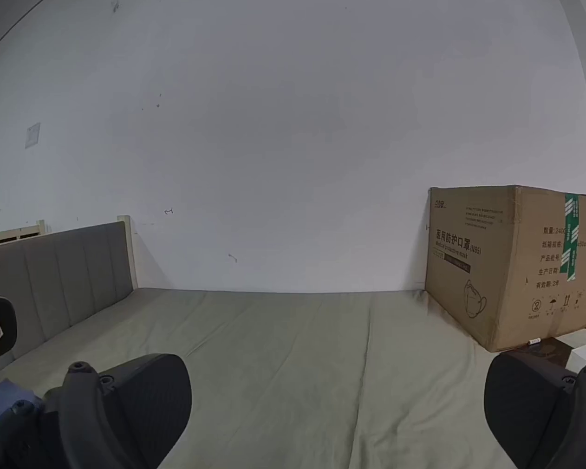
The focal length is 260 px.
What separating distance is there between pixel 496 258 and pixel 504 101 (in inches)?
39.21

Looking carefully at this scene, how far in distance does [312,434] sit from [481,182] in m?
1.278

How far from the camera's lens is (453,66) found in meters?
0.969

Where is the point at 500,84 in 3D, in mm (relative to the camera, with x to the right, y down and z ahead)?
(1058, -812, 938)

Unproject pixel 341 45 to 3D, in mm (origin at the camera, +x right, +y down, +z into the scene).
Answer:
(194, -897, 1031)

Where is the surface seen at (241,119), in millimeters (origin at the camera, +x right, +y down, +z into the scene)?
(-249, -523, 1137)

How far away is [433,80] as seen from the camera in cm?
100.2

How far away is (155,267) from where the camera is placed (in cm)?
127.9

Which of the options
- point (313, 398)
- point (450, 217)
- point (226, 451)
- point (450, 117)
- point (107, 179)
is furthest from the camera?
point (107, 179)

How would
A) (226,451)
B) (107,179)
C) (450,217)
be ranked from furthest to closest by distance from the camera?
(107,179), (450,217), (226,451)

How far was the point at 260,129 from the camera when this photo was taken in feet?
3.727

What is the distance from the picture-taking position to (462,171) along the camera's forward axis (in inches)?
41.74

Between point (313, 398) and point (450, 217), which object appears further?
point (450, 217)

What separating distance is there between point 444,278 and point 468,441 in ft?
2.390

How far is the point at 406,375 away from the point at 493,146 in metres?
1.179

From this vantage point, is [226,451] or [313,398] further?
[313,398]

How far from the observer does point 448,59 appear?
0.967 meters

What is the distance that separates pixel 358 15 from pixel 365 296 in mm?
1383

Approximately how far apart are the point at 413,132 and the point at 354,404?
110.7 cm

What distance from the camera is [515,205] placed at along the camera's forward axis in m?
0.516

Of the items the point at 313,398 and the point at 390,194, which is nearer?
the point at 313,398

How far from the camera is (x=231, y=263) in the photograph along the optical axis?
123.6 cm

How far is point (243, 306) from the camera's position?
3.452 feet
